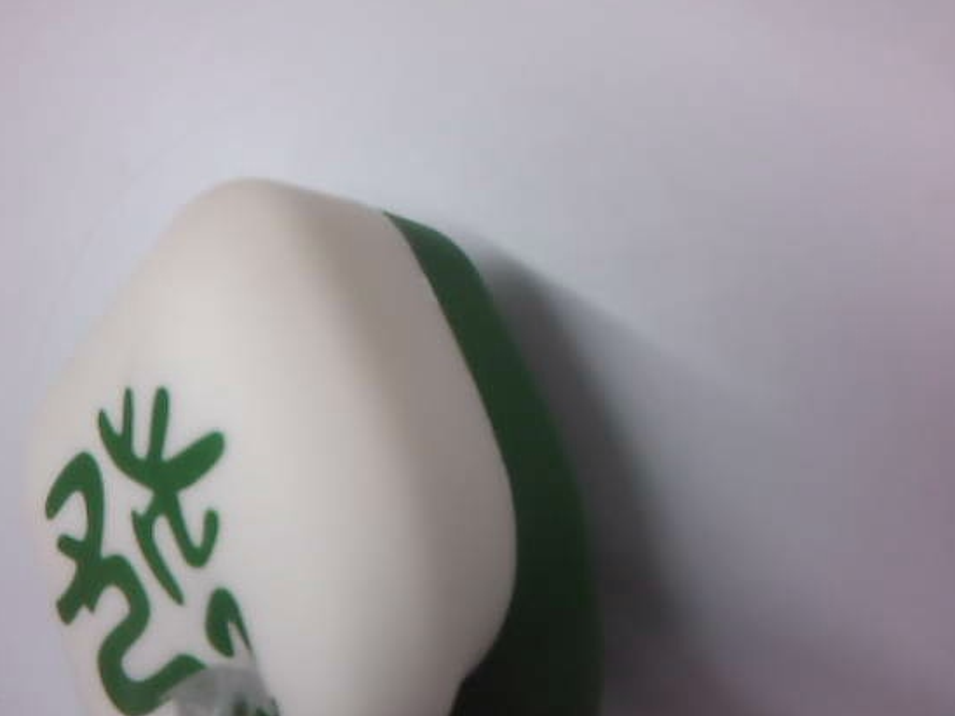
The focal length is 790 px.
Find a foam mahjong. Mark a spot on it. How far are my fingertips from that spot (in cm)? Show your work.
Where the fingertips would meet: at (345, 704), depth ≈ 9.6 cm
Foam mahjong: at (325, 539), depth ≈ 9.4 cm
Forward = object depth - fingertip depth = 9.4 - 9.6 = -0.2 cm
Right of the fingertips ≈ -0.2 cm
Down from the fingertips ≈ -2.0 cm
Straight-line distance = sqrt(forward^2 + right^2 + down^2) = sqrt((-0.2)^2 + (-0.2)^2 + (-2.0)^2) = 2.0 cm
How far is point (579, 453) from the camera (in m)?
0.15
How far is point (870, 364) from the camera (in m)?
0.13
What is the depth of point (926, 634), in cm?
12.4
